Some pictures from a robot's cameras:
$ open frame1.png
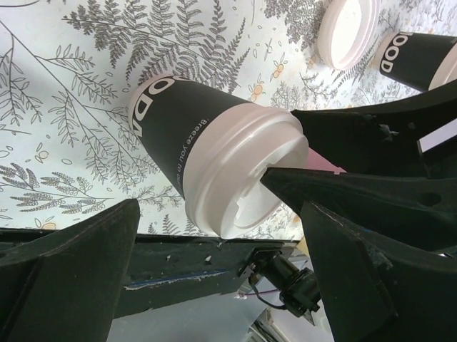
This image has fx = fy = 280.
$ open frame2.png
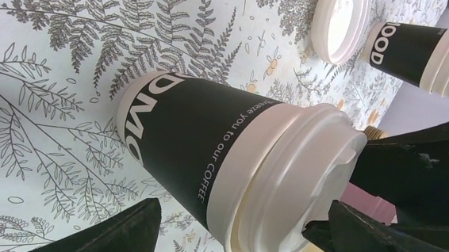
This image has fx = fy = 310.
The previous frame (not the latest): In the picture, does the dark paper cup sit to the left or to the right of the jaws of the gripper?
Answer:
Right.
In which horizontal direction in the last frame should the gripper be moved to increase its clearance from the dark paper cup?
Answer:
Left.
